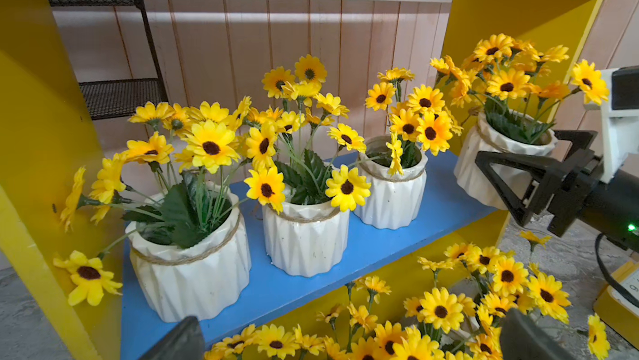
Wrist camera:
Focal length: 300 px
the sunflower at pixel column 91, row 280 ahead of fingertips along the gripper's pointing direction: 6.5 centimetres
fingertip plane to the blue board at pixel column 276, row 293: 13.7 centimetres
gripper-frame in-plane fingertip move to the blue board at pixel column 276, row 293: 7.1 centimetres left / 15.3 centimetres down
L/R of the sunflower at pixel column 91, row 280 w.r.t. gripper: left
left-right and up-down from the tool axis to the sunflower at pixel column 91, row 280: 15.4 centimetres left / 5.5 centimetres down
